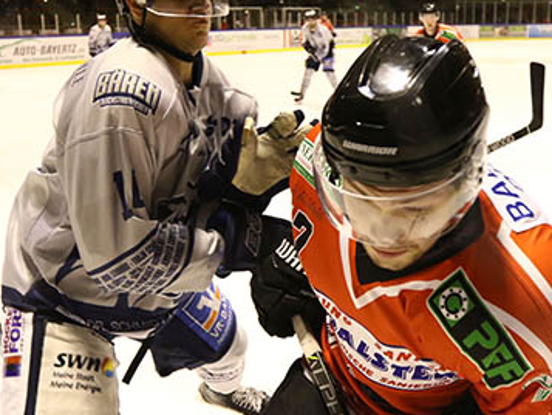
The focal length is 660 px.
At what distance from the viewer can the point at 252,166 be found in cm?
153

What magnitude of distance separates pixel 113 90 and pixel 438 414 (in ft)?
2.91

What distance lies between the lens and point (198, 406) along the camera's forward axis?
7.56 feet

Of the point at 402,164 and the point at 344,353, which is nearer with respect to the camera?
the point at 402,164

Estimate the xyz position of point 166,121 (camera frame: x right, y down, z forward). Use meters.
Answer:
(-0.23, -0.18, 1.36)

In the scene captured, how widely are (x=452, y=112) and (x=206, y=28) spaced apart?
780 millimetres

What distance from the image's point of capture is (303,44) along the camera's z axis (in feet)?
33.0

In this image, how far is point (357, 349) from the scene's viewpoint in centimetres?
127

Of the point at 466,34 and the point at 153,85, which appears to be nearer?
the point at 153,85

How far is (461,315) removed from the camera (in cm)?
100

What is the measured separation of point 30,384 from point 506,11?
25044 millimetres

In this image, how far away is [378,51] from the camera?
0.99 metres

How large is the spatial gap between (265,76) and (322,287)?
11.3 metres

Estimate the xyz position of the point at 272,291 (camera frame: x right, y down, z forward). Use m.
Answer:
(-0.01, 0.19, 1.48)

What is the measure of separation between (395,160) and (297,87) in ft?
33.5

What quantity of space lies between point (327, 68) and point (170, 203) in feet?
29.7

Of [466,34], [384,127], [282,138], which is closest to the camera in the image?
[384,127]

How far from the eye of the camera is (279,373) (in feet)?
8.36

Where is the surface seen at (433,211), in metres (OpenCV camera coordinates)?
(0.23, 0.01, 0.98)

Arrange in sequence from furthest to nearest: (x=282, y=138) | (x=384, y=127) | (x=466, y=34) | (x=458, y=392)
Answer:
1. (x=466, y=34)
2. (x=282, y=138)
3. (x=458, y=392)
4. (x=384, y=127)

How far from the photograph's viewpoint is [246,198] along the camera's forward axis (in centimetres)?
158

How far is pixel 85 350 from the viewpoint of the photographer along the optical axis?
1.42 metres

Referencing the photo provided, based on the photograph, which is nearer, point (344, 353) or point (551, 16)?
point (344, 353)
